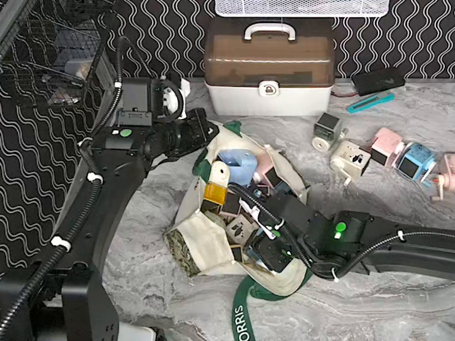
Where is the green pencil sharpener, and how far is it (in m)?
(327, 128), 1.015 m
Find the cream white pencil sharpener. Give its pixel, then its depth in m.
(348, 159), 1.003 m
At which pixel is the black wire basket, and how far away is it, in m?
(46, 51), 0.953 m
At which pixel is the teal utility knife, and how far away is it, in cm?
(365, 103), 117.0 cm
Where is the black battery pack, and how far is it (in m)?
(372, 82), 1.201 m
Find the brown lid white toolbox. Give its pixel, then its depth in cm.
(266, 66), 108.6 cm
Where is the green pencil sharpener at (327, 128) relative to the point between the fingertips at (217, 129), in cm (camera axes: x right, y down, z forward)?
23.6, -0.1, 18.1
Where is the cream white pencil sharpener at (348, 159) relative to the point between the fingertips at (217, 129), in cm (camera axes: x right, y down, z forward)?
28.6, 7.3, 16.9
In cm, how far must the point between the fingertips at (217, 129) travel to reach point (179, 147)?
12.8
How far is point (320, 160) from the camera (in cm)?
105.3
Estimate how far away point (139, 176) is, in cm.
56.8
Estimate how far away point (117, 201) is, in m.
0.520
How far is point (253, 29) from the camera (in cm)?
104.9
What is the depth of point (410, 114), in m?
1.151
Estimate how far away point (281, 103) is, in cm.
110.1
